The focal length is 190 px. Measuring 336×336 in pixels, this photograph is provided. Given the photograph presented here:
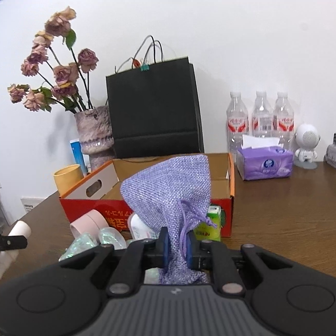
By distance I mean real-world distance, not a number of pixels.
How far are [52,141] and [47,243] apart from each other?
25.62 inches

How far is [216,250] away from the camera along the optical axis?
0.277ft

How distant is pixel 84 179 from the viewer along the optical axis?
427 mm

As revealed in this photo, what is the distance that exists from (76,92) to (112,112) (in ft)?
0.452

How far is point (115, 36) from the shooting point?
1.865ft

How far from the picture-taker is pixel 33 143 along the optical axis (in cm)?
85.8

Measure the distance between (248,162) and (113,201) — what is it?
321 mm

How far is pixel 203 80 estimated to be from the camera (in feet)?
1.827

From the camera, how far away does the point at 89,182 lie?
0.445 m

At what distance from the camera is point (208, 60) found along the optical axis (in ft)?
1.740

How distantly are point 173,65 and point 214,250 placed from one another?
18.89 inches

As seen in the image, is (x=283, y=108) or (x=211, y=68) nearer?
(x=283, y=108)

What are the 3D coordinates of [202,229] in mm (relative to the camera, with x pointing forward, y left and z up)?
(236, -44, -79)

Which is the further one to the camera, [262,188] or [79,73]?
[79,73]

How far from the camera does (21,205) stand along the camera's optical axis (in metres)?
1.112

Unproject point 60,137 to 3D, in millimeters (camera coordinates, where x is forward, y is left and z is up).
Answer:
(789, 500, 151)

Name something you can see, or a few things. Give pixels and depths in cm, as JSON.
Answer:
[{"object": "box", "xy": [115, 211], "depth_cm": 31.1}, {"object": "purple drawstring pouch", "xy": [169, 189], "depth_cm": 15.2}]

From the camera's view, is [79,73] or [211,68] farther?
[211,68]
